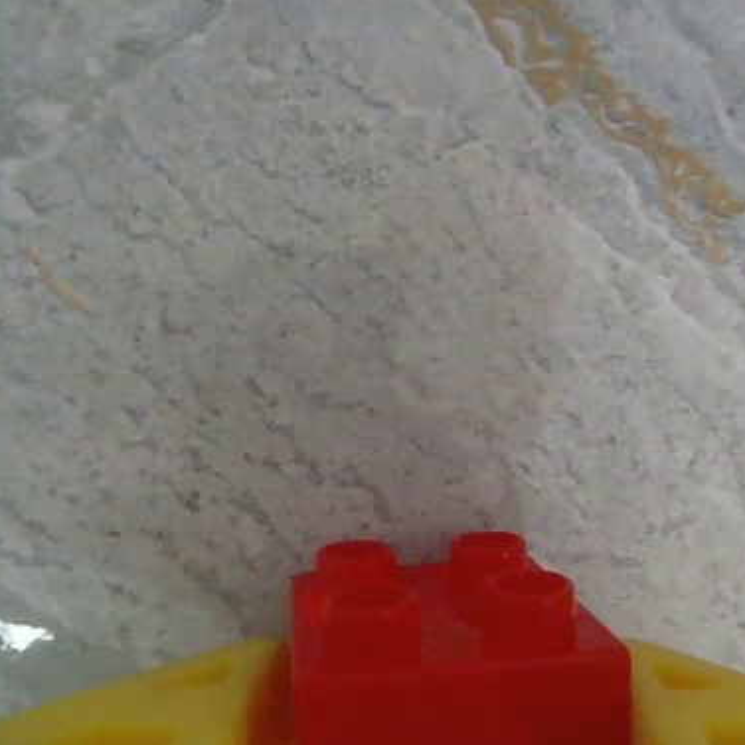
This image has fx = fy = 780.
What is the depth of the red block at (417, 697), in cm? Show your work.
Real size: about 3.2 cm
Opposite edges: (295, 697), (631, 697)
Size in pixels = 631 - 295 = 336 px
Depth = focal length * real size / size in pixels = 780 * 3.2 / 336 = 7.4 cm
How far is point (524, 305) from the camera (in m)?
0.101
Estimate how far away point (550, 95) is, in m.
0.099
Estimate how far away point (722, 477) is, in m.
0.108
